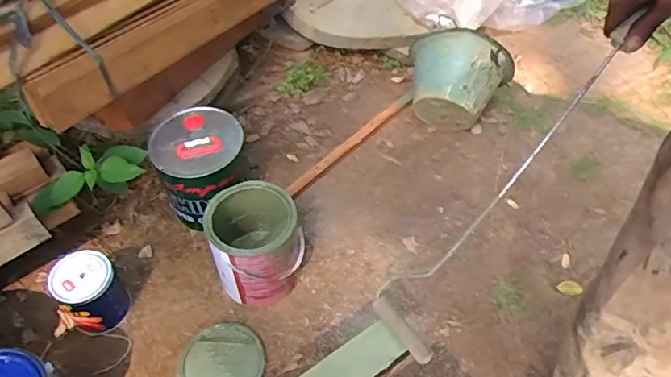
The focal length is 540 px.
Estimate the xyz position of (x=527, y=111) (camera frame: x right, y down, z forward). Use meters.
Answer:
(0.499, -0.201, 1.398)

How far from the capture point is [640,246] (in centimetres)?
54.5

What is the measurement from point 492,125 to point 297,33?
1.855 feet

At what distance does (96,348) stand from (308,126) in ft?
2.280

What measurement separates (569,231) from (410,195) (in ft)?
1.166

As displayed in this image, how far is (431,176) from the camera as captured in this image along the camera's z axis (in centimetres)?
127.0

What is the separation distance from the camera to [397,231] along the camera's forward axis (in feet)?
3.770

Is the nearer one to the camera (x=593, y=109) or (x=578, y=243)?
(x=578, y=243)

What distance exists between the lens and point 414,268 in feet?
3.661

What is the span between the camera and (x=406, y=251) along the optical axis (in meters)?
1.131

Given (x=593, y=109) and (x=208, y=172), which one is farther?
(x=593, y=109)

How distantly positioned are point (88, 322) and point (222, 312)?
9.58 inches

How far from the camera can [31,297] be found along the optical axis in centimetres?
107.5

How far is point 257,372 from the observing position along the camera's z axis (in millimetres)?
980

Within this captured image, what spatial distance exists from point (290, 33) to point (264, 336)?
2.652 ft

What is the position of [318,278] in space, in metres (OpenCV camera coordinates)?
(-0.036, 0.185, 1.104)

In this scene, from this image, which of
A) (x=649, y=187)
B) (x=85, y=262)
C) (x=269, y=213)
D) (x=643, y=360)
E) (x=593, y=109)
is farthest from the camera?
(x=593, y=109)

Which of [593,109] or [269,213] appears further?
[593,109]

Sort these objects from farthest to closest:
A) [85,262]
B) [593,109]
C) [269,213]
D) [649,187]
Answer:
[593,109] → [269,213] → [85,262] → [649,187]

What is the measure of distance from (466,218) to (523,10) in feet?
2.730

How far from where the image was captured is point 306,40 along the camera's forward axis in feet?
4.773

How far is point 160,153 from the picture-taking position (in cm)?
105.6

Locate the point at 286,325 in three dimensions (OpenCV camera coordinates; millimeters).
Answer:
(-95, 265, 1041)
